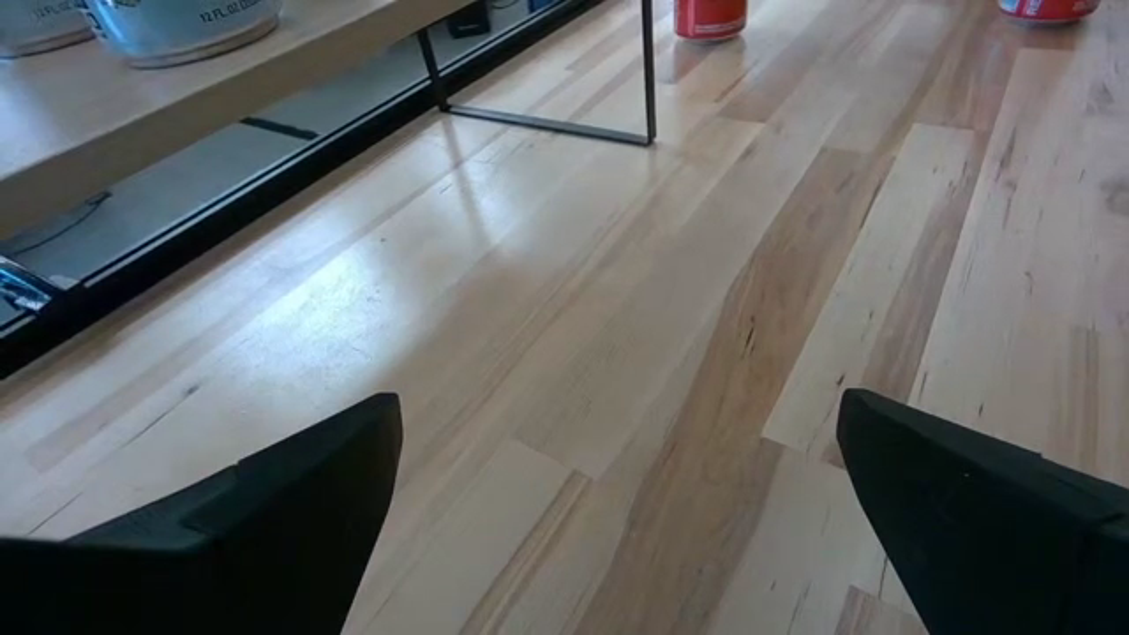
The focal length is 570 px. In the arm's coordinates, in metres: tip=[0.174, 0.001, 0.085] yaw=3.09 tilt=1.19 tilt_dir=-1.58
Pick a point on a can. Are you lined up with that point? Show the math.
Can: at (163, 34)
Going straight down, the gripper lands at: (639, 626)
Gap right in the image ~ -0.127 m
Gap up in the image ~ 0.116 m
Image right, in the arm's axes = (cos(yaw), sin(yaw)) = (cos(3.09), sin(3.09)) = (-0.999, 0.052)
Image up, in the arm's axes = (-sin(yaw), cos(yaw)) = (-0.052, -0.999)
Move = gap right * image right + gap up * image up = -0.127 * (-0.999, 0.052) + 0.116 * (-0.052, -0.999) = (0.121, -0.122) m
Goal = tip + move = (0.174, 0.001) + (0.121, -0.122) = (0.295, -0.121) m
Length of the move = sqrt(0.121**2 + (-0.122)**2) = 0.172 m
Lined up (within 0.02 m)? 0.172 >= 0.02, so no
